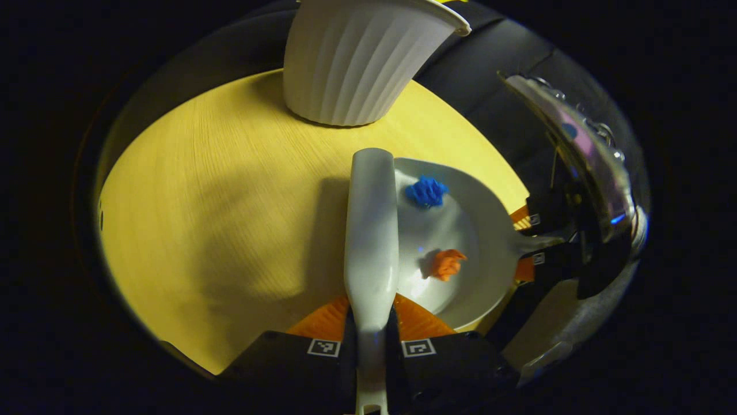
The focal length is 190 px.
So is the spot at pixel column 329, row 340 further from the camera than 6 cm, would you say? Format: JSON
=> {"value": true}
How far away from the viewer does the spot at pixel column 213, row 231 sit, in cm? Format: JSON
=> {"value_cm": 12.9}
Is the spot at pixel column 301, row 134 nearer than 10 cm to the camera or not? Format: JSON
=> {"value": false}
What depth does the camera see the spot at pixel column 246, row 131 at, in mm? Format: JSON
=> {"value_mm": 171}
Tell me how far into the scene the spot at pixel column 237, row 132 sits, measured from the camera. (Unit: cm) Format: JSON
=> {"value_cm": 16.6}
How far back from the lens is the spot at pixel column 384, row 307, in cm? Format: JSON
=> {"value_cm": 9.4}
